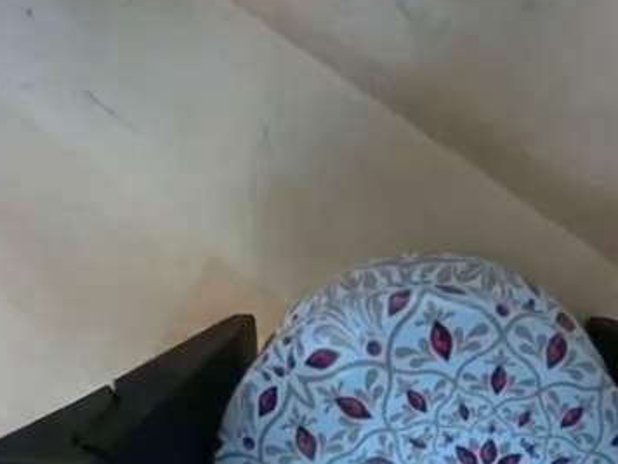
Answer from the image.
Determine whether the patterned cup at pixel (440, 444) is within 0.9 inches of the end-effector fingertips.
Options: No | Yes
No
